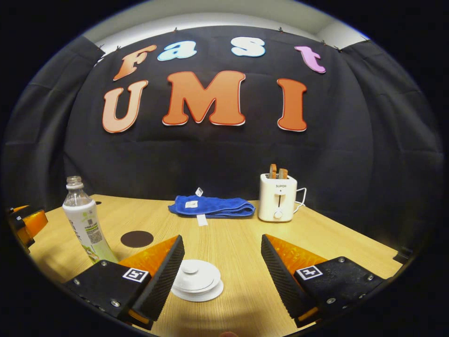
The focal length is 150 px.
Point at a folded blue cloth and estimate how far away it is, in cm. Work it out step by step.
Position in the image: (212, 206)
Edge pixels: (173, 204), (255, 209)
Size in pixels = √((255 - 173)² + (209 - 204)²) = 82 px
Physical size ≈ 33.1 cm
Depth = focal length × physical size / size in pixels = 150 × 33.1 / 82 = 60.5 cm
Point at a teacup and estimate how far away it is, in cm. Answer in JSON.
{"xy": [197, 279], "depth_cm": 16.0}
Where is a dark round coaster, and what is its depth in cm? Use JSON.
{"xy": [137, 238], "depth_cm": 32.6}
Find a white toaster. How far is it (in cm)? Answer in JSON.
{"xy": [278, 196], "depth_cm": 48.1}
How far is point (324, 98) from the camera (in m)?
0.625
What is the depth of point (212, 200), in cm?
63.5
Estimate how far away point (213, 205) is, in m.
0.593
